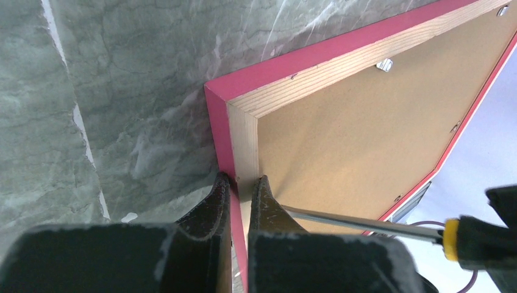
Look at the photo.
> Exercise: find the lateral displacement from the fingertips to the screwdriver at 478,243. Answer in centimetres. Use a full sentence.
The sideways correction needed to align the end effector with the screwdriver at 478,243 is 9.0 cm right.
